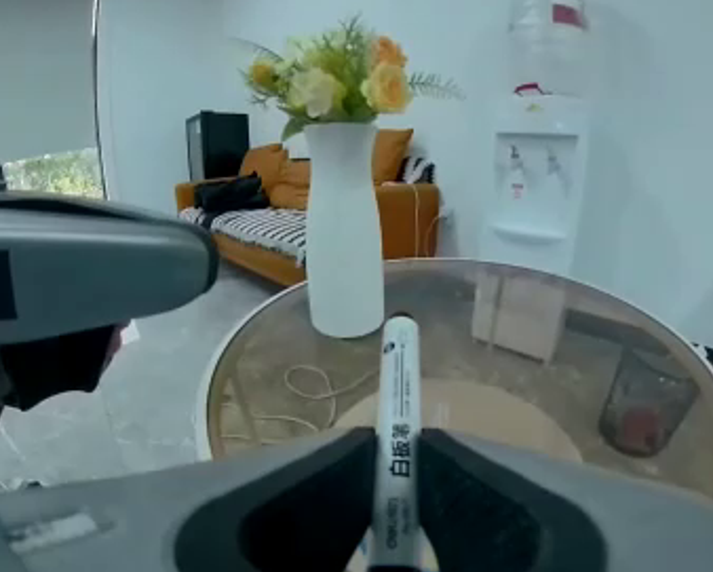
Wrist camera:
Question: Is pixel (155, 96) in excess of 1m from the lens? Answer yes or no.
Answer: yes

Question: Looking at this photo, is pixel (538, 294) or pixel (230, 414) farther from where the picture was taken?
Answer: pixel (538, 294)

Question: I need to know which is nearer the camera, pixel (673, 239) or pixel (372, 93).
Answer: pixel (372, 93)

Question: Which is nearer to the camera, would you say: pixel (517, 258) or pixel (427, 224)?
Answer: pixel (517, 258)

